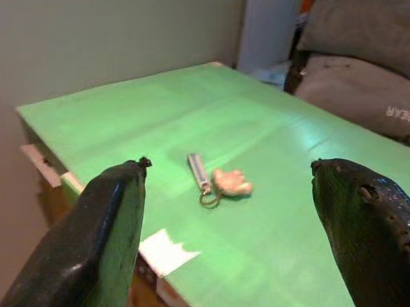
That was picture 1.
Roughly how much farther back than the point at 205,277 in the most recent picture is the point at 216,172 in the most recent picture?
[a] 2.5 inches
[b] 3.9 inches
b
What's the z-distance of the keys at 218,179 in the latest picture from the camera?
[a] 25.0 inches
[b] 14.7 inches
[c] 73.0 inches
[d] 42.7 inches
b
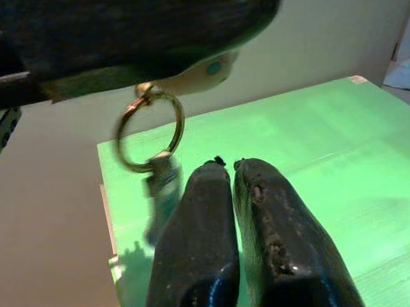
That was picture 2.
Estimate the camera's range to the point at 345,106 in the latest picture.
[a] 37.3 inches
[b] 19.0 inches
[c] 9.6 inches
b
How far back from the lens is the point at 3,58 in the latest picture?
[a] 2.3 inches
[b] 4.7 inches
a
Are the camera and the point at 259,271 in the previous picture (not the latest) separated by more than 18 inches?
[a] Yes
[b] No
b
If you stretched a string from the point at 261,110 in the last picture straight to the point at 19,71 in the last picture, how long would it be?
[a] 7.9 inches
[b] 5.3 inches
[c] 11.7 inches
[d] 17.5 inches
d
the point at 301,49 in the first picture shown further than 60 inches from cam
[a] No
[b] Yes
a
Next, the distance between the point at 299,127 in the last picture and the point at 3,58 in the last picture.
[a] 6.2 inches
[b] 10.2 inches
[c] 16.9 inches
c
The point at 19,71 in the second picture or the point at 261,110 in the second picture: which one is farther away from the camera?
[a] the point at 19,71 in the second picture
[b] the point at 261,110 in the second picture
b
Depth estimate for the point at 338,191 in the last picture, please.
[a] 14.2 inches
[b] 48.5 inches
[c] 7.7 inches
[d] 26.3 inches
a
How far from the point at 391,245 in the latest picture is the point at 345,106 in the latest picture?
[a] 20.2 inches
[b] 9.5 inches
b
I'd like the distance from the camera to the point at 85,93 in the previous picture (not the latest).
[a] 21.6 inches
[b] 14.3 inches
a
